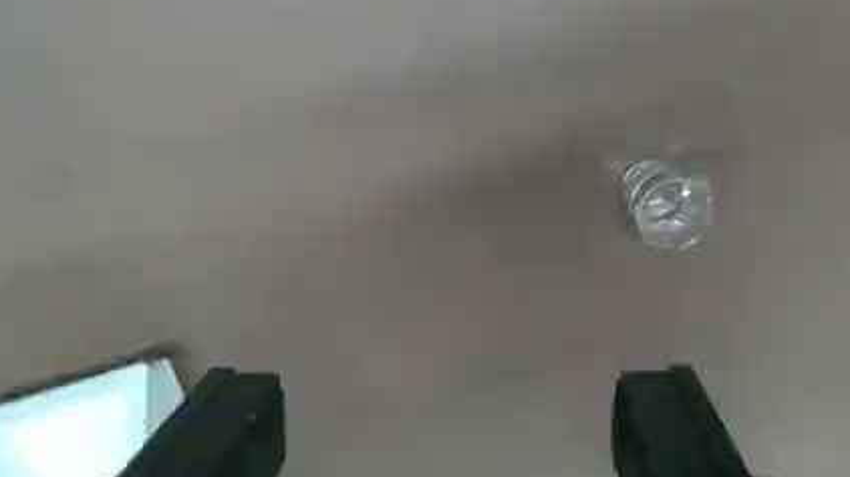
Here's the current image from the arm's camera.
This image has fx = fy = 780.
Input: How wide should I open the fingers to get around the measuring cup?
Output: 0.066 m
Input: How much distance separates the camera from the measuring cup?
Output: 0.561 m
